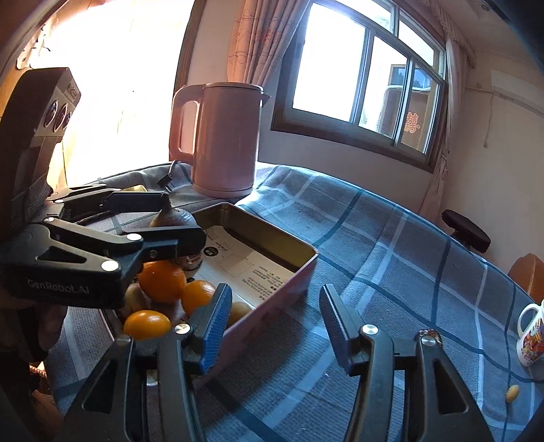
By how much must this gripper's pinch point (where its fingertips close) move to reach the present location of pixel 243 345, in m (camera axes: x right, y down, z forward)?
(-0.025, 0.051, 0.017)

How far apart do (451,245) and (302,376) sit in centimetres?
34.9

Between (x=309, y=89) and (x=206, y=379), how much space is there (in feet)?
4.622

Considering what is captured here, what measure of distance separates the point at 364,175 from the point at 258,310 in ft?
5.179

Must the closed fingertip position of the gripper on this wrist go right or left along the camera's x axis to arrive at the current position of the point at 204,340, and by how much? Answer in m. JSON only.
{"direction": "left", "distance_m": 0.028}

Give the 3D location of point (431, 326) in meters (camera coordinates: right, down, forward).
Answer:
(0.200, 0.118, 0.189)

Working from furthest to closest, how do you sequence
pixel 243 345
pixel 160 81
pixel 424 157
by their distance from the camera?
1. pixel 424 157
2. pixel 160 81
3. pixel 243 345

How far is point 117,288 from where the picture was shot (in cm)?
6.6

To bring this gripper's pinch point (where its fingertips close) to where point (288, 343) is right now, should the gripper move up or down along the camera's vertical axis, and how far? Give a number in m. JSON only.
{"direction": "down", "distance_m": 0.060}

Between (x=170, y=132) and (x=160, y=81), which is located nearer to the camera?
(x=170, y=132)

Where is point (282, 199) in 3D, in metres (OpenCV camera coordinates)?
(0.016, -0.067, 0.406)

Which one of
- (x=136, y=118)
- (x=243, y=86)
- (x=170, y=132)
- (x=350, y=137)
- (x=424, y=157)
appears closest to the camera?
(x=243, y=86)

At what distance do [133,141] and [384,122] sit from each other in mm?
1813

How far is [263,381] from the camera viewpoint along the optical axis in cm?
13.1

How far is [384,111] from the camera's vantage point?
1.315 metres

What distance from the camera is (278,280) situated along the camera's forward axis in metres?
0.229

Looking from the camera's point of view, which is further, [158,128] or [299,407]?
[158,128]

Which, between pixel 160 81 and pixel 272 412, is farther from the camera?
pixel 160 81

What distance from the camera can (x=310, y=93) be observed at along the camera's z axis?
1.085 meters

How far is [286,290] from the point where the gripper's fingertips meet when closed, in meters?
0.047

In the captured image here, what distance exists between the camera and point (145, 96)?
76.9 centimetres

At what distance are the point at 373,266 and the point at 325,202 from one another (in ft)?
0.539

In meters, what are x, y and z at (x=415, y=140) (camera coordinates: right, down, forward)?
(1.420, -0.940, 1.597)

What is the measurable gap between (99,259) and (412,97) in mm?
2247

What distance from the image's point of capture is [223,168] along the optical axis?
380 millimetres

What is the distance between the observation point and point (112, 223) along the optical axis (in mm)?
260

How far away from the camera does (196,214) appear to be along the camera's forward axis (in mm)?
245
